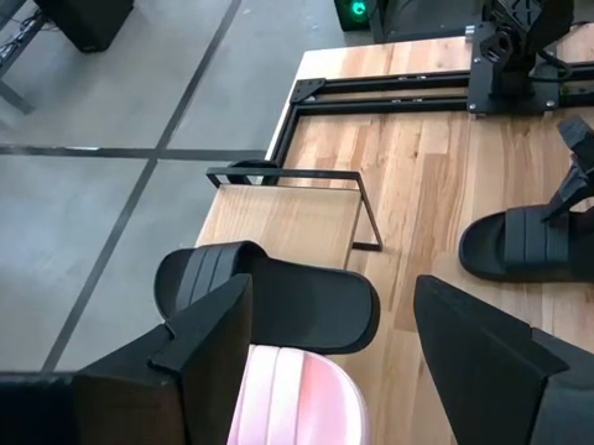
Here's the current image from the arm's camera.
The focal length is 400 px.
**Question:** 20 cm — is the pink slide seen at 290,396 closer than that to the camera?
**Answer:** No.

**Question:** What depth does the camera see the spot at pixel 137,293 at?
**Answer:** Roughly 182 cm.

**Question:** Work out how far the spot at pixel 163,147 is from the camera's viewpoint.
**Answer:** About 230 cm.

**Question:** Where along the depth axis is the spot at pixel 494,162, counting from the camera?
**Answer:** Somewhere near 60 cm.

**Question:** Camera distance of the spot at pixel 57,215?
**Answer:** Estimated at 230 cm.

**Question:** What's the distance to the spot at pixel 355,25 from the camera position?
**Answer:** Roughly 225 cm.

**Question:** Figure out the depth difference between the spot at pixel 125,246 and the closer spot at pixel 514,350
**Answer:** Something like 193 cm.

